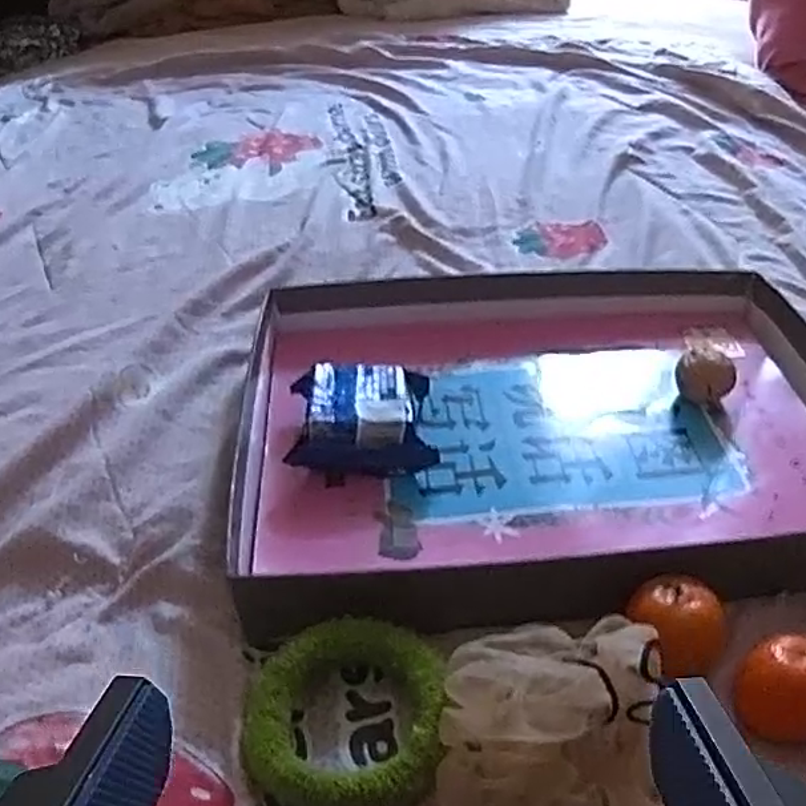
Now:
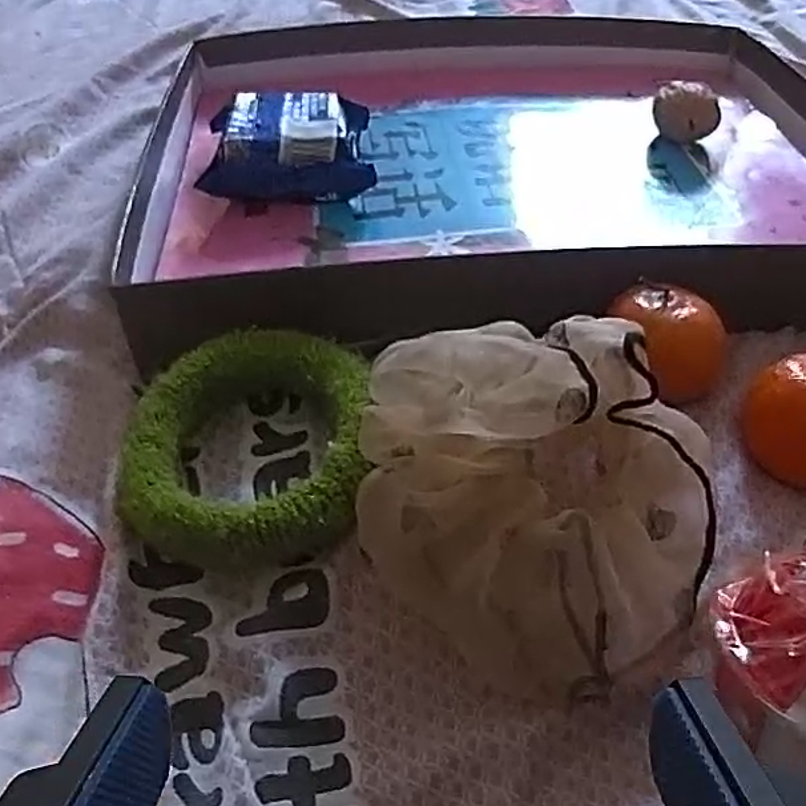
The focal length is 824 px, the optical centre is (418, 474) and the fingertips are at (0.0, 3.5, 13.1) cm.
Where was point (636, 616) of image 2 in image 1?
out of view
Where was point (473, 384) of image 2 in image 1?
[524, 688]
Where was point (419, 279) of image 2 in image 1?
[480, 579]
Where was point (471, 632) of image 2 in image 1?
out of view
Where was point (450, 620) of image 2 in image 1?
out of view
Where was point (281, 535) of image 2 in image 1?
[378, 799]
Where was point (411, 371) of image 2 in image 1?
[479, 679]
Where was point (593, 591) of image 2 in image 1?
out of view
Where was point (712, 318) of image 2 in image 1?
[715, 607]
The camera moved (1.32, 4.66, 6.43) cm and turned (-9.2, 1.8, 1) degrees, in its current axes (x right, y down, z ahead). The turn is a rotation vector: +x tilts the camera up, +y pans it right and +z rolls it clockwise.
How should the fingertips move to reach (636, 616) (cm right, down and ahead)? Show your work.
In image 1: out of view, so can't triangulate
Estimated depth ≈ 17.4 cm
Right of the camera ≈ 4.8 cm
Down from the camera ≈ 3.1 cm
From the fingertips = (right, down, depth) − fingertips = (4.8, 3.1, 17.4) − (0.0, 3.5, 13.1) = (4.8, -0.4, 4.3) cm
Is that point where the fingertips would close? no
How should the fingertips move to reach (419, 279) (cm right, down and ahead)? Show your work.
In image 1: (480, 579)
Lens distortion: small
Without the rotation = (480, 579) rotated by (9.2, -1.8, -1) degrees = (454, 445)
Parallax in y = 445 − 279 = 166 px
Pixels from centre = 445 − 474 = -29 px
Depth = (focal length × move down − pixels from centre × move ahead) ÷ parallax = (824 × 4.66 − (-29) × 6.43) ÷ 166 = (3839.84 − (-186.47)) ÷ 166 = 4026.31 ÷ 166 = 24.3 cm
Right of the camera ≈ 0.0 cm
Down from the camera ≈ -5.9 cm
From the fingertips = (right, down, depth) − fingertips = (0.0, -5.9, 24.3) − (0.0, 3.5, 13.1) = (0.0, -9.4, 11.2) cm
Is that point where the fingertips would close? no
